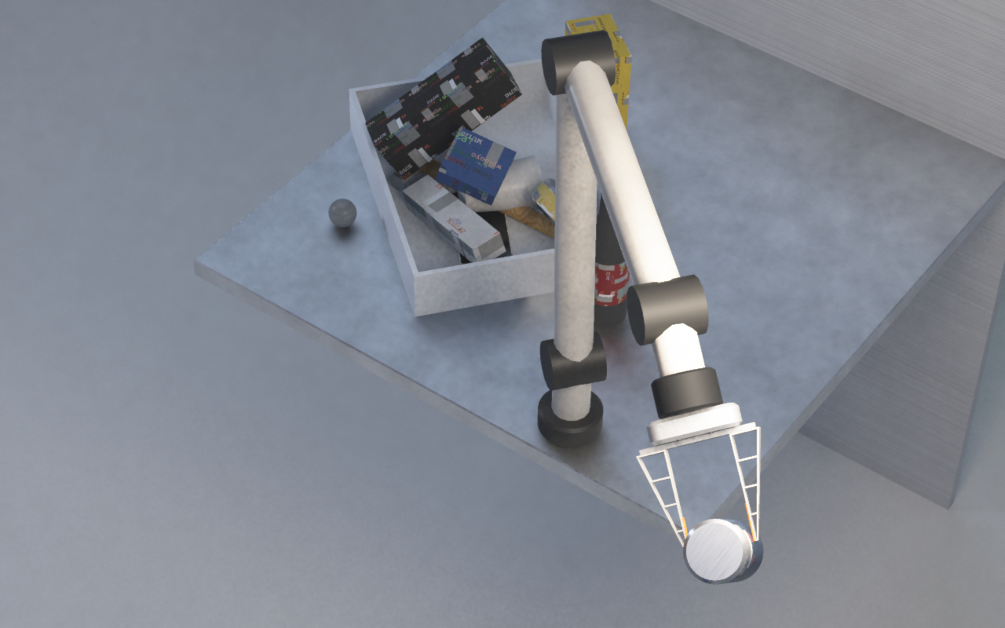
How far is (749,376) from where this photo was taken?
318.0 cm

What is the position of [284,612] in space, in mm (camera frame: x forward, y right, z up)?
(3848, -348, -477)

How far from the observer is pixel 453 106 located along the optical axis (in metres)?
3.353

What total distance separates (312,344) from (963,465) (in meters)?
1.152

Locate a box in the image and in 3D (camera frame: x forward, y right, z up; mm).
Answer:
(443,108), at (3351, -82, 286)

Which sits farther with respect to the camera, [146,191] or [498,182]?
[146,191]

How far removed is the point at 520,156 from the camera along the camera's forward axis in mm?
3477

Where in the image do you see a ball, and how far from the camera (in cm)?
(342, 213), 334.2 cm

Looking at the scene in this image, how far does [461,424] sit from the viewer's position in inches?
163.03

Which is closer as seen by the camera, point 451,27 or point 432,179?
point 432,179

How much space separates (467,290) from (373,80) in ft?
5.319

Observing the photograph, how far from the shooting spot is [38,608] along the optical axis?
3.846 m

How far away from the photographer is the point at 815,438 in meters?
4.121

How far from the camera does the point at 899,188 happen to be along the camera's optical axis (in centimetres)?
344.5

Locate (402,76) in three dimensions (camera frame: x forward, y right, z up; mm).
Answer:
(4798, -199, 473)

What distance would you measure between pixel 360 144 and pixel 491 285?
0.346 m

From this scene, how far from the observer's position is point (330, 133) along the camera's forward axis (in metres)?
4.673

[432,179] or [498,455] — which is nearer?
[432,179]

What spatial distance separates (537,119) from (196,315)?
102.5 centimetres
